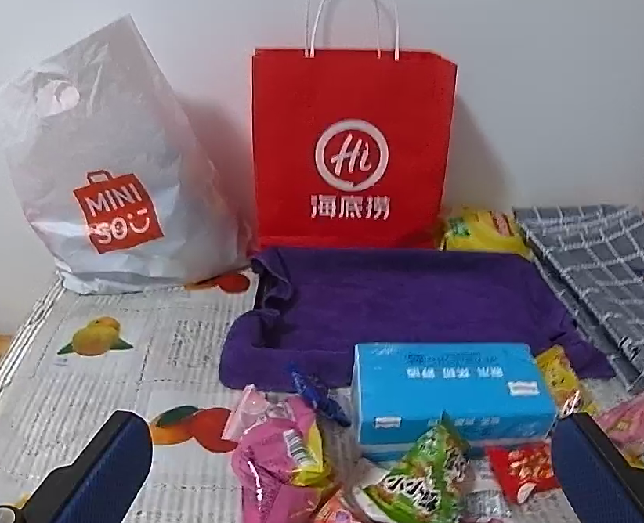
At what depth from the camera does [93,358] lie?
45.6 cm

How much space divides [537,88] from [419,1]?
8.54 inches

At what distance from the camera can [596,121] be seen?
0.651 metres

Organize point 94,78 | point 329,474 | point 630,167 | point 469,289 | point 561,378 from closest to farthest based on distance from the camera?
point 329,474
point 561,378
point 94,78
point 469,289
point 630,167

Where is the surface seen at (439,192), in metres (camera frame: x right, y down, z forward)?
(0.143, -0.084, 0.570)

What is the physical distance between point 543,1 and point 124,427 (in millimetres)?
712

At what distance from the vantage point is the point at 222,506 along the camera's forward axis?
31.5cm

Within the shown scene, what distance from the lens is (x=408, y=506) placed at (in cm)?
27.5

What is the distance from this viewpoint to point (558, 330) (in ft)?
1.509

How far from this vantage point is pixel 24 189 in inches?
19.54

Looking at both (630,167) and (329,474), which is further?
(630,167)

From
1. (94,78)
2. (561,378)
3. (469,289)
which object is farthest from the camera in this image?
(469,289)

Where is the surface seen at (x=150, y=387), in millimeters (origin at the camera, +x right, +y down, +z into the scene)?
(-162, 117, 420)

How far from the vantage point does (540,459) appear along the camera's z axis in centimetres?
32.3

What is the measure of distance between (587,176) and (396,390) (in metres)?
0.567

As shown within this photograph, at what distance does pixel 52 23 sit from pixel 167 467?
58.1cm

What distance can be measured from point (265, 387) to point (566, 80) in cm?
60.1

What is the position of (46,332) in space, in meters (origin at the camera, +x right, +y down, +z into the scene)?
(-0.317, 0.078, 0.483)

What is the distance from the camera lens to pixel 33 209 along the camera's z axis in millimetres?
509

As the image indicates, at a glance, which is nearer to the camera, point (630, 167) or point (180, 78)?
point (180, 78)

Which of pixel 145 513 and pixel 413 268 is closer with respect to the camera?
pixel 145 513

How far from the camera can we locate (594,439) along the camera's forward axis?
8.7cm

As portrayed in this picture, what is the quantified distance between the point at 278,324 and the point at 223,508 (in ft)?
0.745
